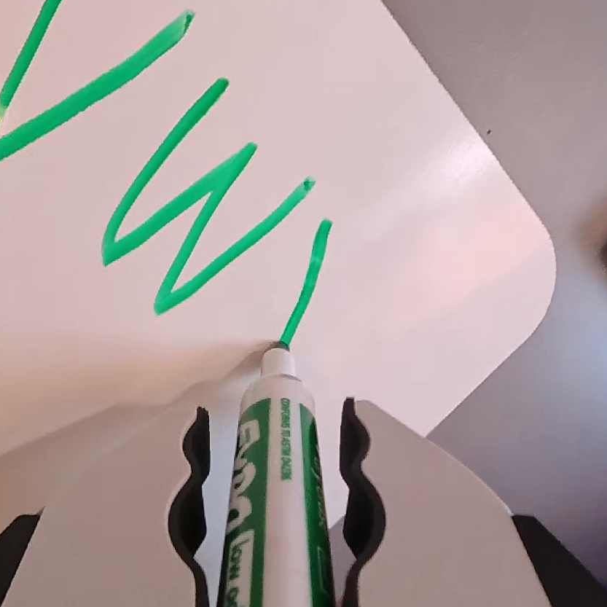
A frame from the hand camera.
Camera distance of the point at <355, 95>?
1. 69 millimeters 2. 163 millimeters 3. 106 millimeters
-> 2
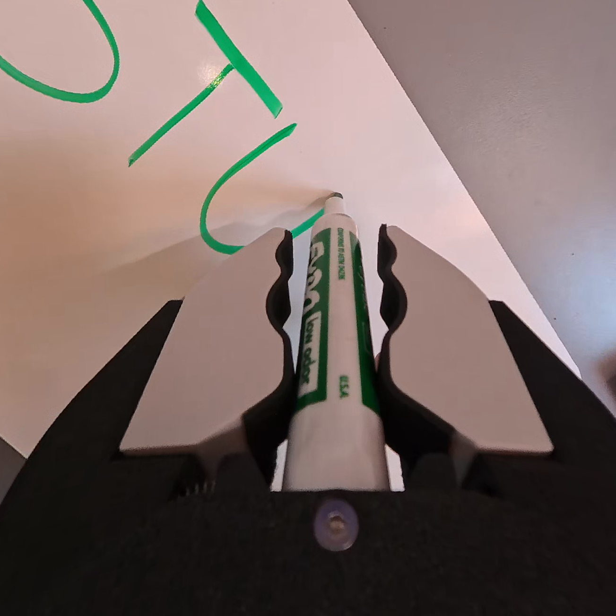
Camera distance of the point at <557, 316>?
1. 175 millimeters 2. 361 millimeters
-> 1
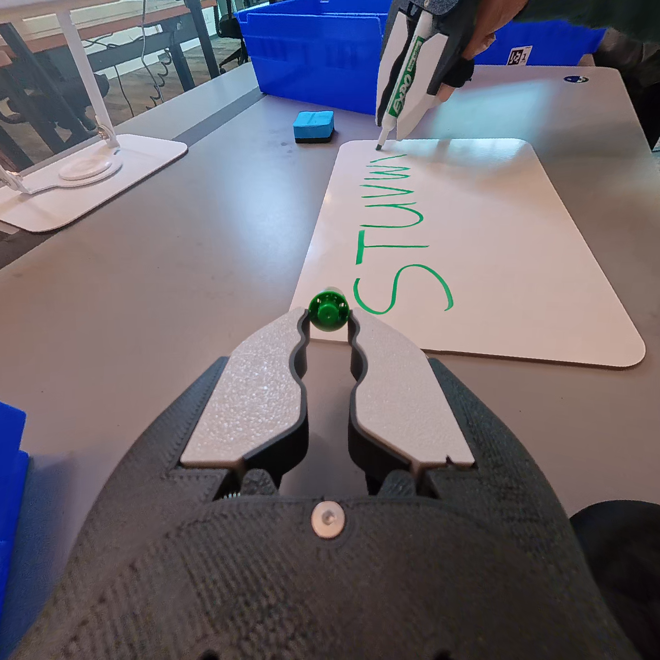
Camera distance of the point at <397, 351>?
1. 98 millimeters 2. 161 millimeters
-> 1
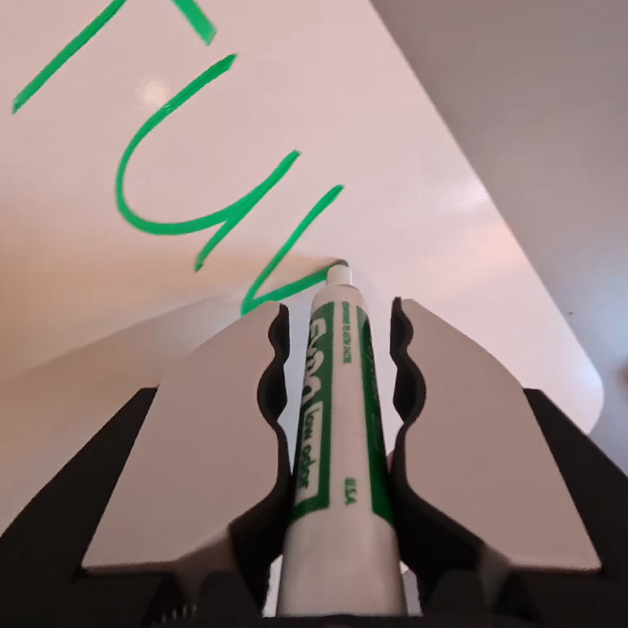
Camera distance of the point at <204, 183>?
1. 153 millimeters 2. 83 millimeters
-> 1
